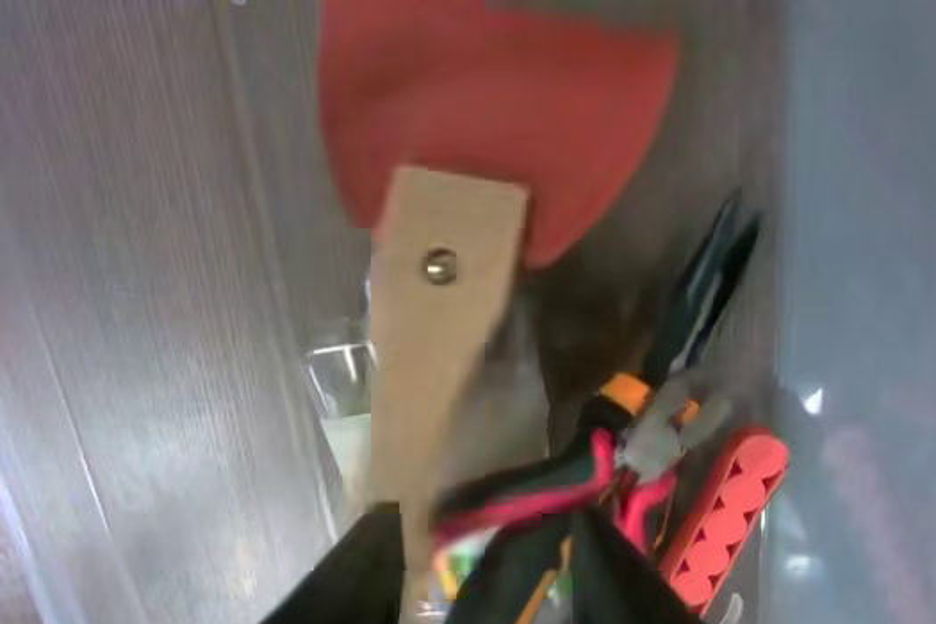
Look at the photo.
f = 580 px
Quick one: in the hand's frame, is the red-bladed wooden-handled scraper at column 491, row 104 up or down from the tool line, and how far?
up by 5.9 centimetres
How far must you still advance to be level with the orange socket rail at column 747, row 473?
7.9 centimetres
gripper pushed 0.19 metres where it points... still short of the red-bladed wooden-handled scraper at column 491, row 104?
no
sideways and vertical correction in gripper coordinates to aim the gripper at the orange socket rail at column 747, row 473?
right by 8.7 centimetres, down by 5.3 centimetres
